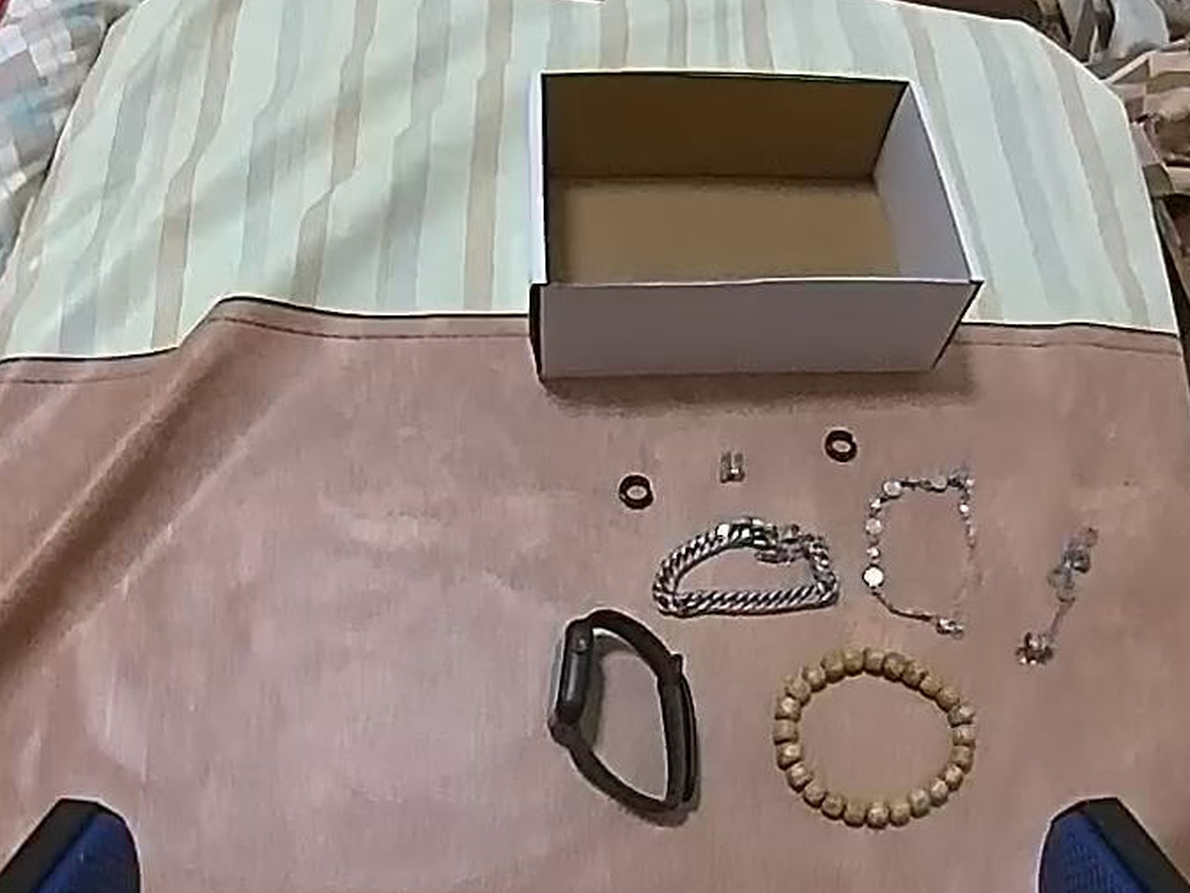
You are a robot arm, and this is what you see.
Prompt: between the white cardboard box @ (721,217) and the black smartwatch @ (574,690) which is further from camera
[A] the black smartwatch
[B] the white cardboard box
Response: [B]

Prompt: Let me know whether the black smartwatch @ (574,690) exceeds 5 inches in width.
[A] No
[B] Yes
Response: [A]

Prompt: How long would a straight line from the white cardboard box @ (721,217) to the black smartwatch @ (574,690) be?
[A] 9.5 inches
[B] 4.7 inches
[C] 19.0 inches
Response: [A]

